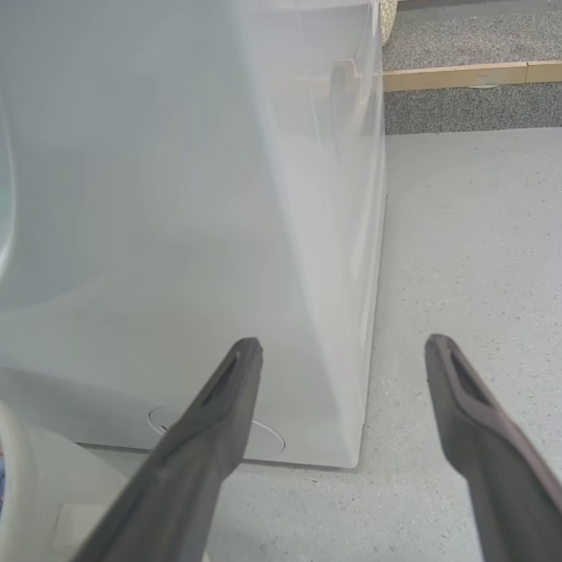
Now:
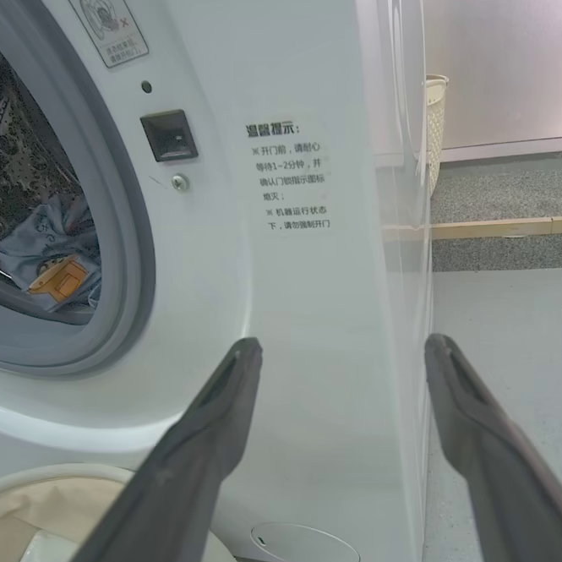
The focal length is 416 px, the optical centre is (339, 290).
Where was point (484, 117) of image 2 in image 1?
out of view
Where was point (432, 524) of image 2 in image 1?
[376, 403]
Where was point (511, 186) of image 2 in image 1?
[482, 29]
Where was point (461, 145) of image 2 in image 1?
out of view
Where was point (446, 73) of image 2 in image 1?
out of view
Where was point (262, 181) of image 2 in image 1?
out of view
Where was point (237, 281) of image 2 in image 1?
out of view
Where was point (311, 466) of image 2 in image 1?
[184, 329]
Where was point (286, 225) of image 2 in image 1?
out of view
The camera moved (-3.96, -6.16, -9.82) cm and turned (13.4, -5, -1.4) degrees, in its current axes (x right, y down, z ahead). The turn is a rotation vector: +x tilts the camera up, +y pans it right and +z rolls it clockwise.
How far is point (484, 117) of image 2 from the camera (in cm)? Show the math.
In image 1: out of view, so can't triangulate
Estimated depth ≈ 104.4 cm
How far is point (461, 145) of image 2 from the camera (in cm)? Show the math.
In image 1: out of view, so can't triangulate
Estimated depth ≈ 109.3 cm
